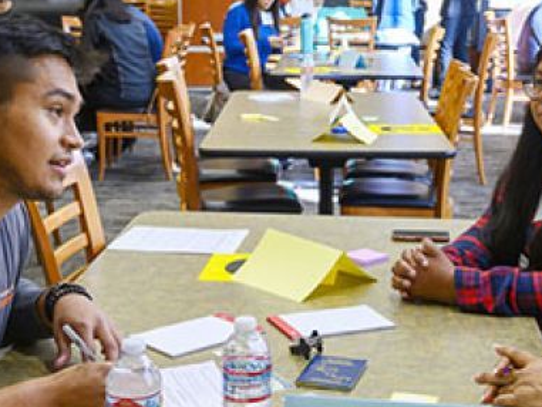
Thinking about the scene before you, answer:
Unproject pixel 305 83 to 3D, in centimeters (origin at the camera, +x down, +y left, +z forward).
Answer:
(-60, -17, 513)

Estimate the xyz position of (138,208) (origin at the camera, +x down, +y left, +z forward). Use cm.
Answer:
(3, 74, 592)

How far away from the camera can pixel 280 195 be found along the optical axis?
13.6 feet

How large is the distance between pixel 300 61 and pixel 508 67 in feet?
8.84

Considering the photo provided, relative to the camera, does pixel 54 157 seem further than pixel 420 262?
No

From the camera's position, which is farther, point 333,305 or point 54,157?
point 333,305

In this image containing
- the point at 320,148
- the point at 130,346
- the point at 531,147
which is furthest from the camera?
the point at 320,148

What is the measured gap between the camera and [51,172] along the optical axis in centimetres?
160

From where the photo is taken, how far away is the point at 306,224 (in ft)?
8.59

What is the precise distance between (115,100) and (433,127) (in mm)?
2788

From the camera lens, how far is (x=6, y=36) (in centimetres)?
159

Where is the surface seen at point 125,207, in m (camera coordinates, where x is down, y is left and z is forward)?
(0.02, 0.82, 5.96)

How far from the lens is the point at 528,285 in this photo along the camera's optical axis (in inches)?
76.6

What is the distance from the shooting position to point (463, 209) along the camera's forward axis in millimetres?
5704

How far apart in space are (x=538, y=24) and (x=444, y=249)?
681cm

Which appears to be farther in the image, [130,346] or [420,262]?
[420,262]

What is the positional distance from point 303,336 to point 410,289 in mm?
280

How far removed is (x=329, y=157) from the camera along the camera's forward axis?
3774mm

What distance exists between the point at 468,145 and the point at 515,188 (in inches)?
219

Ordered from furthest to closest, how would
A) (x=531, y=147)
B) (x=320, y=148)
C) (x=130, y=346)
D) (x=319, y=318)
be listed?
1. (x=320, y=148)
2. (x=531, y=147)
3. (x=319, y=318)
4. (x=130, y=346)

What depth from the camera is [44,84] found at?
5.26ft

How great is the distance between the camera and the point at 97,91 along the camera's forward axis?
6.44m

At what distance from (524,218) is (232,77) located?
4.86 metres
